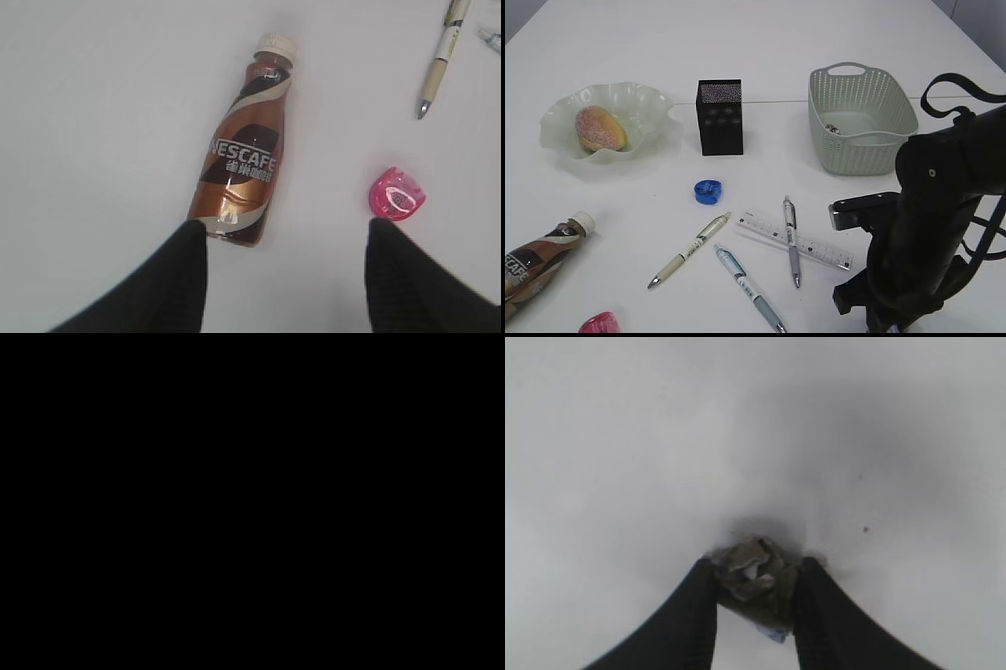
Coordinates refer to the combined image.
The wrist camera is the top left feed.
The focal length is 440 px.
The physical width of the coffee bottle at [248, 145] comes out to 5.1 centimeters.
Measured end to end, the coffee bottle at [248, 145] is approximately 15.9 centimeters.
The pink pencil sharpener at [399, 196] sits 34.5 centimeters from the camera.
